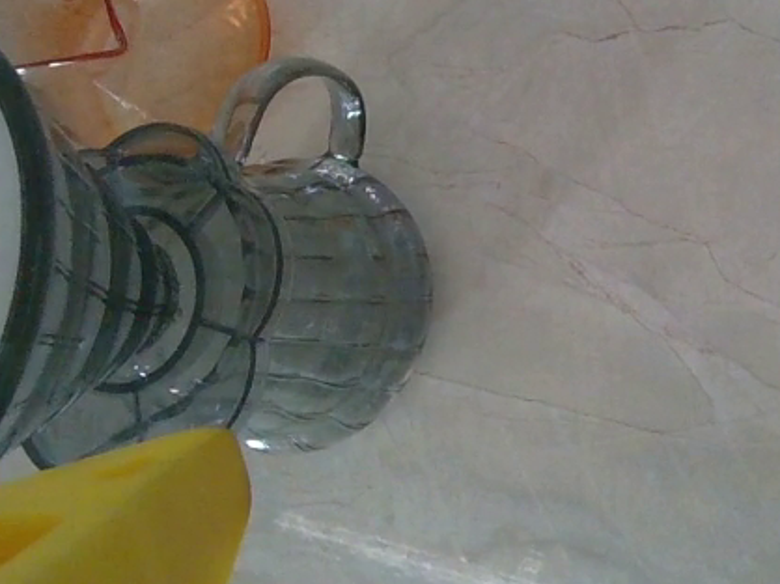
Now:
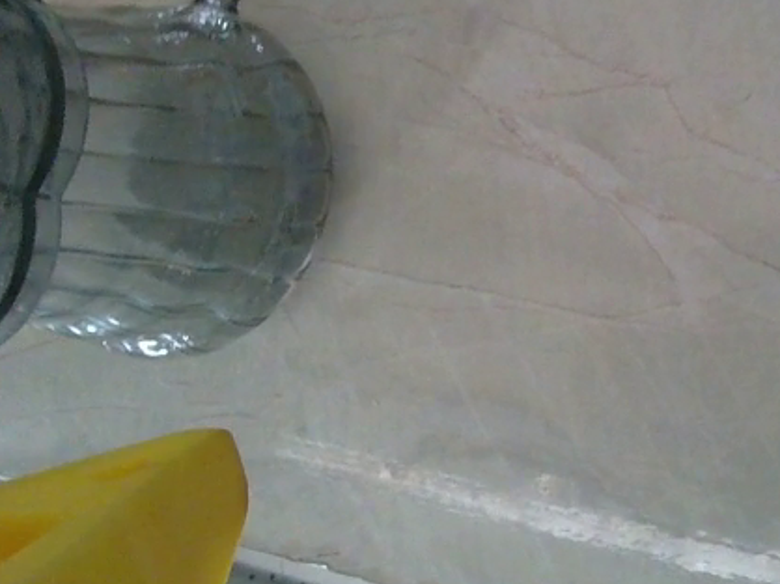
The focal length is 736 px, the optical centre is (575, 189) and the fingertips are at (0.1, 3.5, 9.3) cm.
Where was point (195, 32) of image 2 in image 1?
[330, 187]
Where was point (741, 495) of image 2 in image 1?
out of view
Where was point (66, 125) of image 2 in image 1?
[282, 282]
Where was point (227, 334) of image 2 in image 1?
[337, 435]
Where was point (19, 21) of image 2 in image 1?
[248, 205]
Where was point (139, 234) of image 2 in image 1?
[300, 359]
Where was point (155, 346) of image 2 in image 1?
[280, 444]
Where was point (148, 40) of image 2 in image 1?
[301, 197]
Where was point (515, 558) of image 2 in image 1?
out of view
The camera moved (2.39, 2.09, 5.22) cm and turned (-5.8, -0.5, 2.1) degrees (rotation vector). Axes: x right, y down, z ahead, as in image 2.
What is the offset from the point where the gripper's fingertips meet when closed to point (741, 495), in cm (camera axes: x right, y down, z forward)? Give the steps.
Match in image 1: out of view, so can't triangulate
Estimated depth ≈ 20.0 cm
Right of the camera = (x - centre x) · depth / focal length = (741 - 575) · 20.0 / 736 = 4.5 cm
Down from the camera = (y - centre y) · depth / focal length = (495 - 189) · 20.0 / 736 = 8.3 cm
Offset = (right, down, depth) - fingertips = (4.5, 8.3, 20.0) - (0.1, 3.5, 9.3) = (4.4, 4.8, 10.7) cm
Would closing now pinch that exact spot? no
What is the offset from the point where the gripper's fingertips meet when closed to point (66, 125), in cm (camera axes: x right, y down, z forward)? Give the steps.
Match in image 1: (282, 282)
Lens distortion: small
Corrected for the turn = (282, 282) rotated by (5.8, 0.5, -2.1) degrees = (294, 217)
Parallax in x = 294 - 66 = 228 px
Pixels from centre = 294 - 575 = -281 px
Depth = (focal length · move right - pixels from centre · move ahead) / parallax = (736 · 2.39 - (-281) · 5.22) / 228 = (1759.04 - (-1466.82)) / 228 = 3225.86 / 228 = 14.1 cm
Right of the camera ≈ -9.9 cm
Down from the camera ≈ -1.2 cm
Offset = (right, down, depth) - fingertips = (-9.9, -1.2, 14.1) - (0.1, 3.5, 9.3) = (-10.0, -4.7, 4.8) cm
Would closing now pinch that exact spot? no
